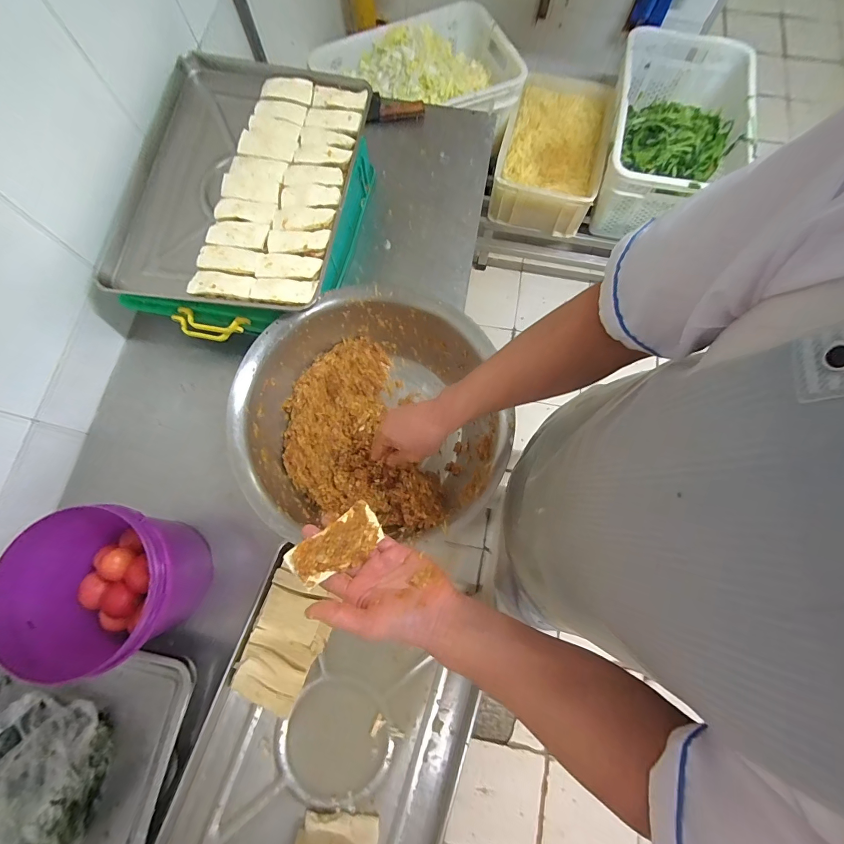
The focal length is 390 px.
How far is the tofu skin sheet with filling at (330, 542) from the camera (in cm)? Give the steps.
Edges: (297, 578), (378, 520)
True size ≈ 11.3 cm
Size in the image = √((378 - 297)² + (578 - 520)²) = 100 px
Depth = focal length · true size / size in the image = 390 · 11.3 / 100 = 44.1 cm
